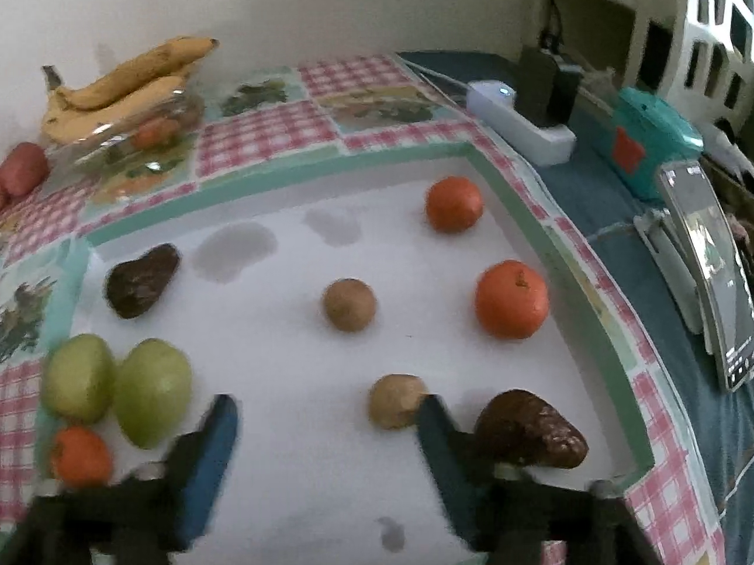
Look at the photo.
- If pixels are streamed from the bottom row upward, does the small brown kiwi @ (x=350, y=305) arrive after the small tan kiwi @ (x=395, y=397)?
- yes
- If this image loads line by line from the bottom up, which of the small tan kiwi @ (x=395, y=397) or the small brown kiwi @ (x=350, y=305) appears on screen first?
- the small tan kiwi
